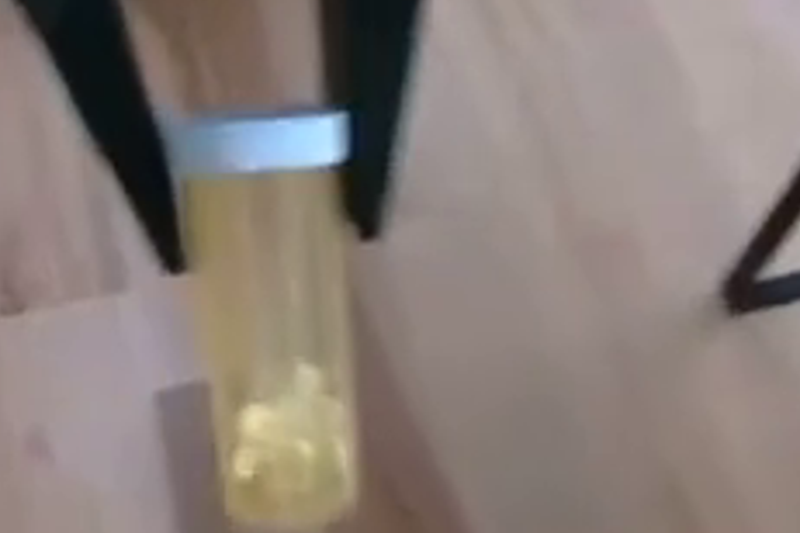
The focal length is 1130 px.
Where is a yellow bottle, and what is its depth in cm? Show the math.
Pixel: (258, 157)
Opposite edges: (200, 321), (349, 317)
Span in pixels = sqrt((349 - 200)^2 + (321 - 317)^2) = 149 px
True span: about 2.2 cm
Distance = focal length * true span / span in pixels = 1130 * 2.2 / 149 = 16.7 cm
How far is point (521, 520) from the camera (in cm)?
34.6
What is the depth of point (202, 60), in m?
0.42
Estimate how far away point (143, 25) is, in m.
0.42
